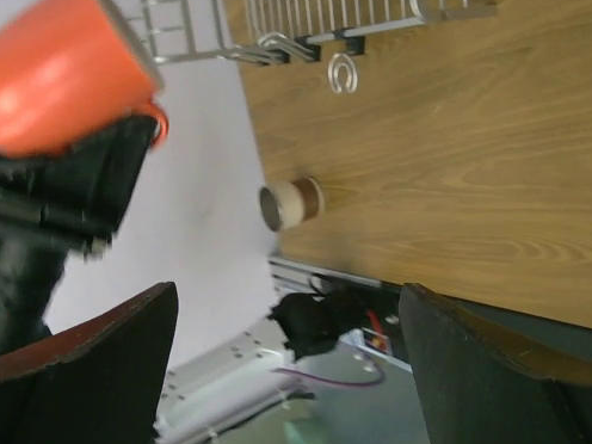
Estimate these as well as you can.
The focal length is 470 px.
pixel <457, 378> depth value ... 103 millimetres.
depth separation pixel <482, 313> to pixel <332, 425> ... 412 millimetres.
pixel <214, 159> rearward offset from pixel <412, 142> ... 367 millimetres.
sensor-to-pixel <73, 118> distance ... 278 millimetres.
